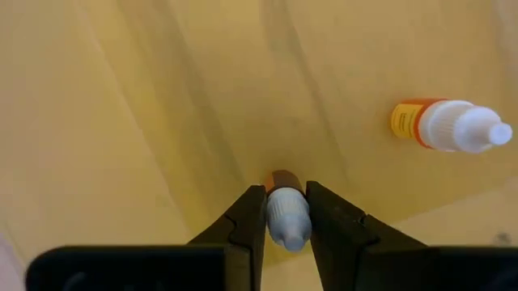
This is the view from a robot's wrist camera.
> distance camera the small bottle @ [452, 125]
Use cm.
Looks like 8.0 cm.
> In the real world, how long is the small bottle @ [452, 125], in cm?
About 4.5 cm, I think.
